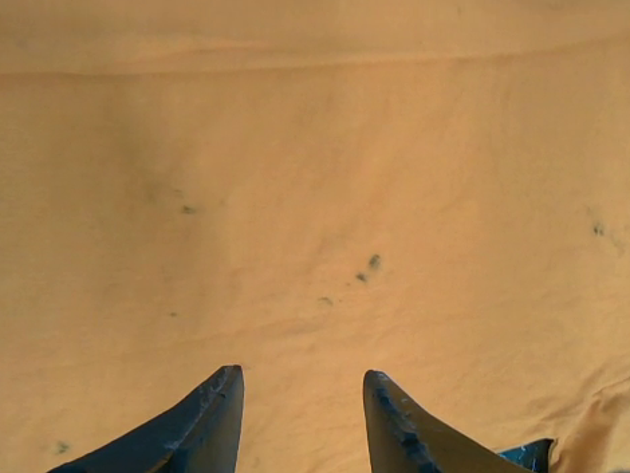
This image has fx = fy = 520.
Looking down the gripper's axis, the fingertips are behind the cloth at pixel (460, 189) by 5.3 in.
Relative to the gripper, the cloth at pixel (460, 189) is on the right.
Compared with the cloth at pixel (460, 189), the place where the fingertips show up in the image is lower.
